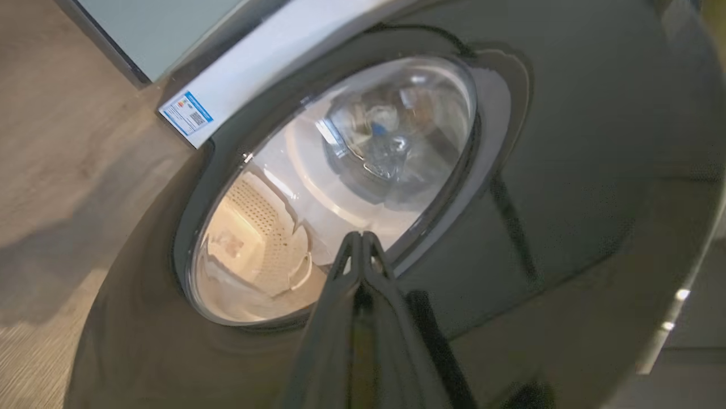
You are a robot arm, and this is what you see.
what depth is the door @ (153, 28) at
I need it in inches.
17.2 in

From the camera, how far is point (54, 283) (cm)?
41.6 cm

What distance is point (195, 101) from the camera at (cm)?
52.6 cm

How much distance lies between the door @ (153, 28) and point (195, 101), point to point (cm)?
12.9 cm

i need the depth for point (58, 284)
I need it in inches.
16.6 in

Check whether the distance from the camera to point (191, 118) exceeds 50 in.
Nope

